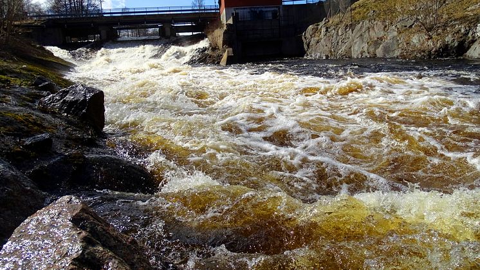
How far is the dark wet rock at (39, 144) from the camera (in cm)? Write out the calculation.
Endpoints: (22, 145), (52, 141)
Actual size ≈ 36.4 cm
Size in pixels = √((52 − 22)² + (145 − 141)²) = 30 px
Focal length ≈ 330 px
Distance = focal length × actual size / size in pixels = 330 × 36.4 / 30 = 400.4 cm
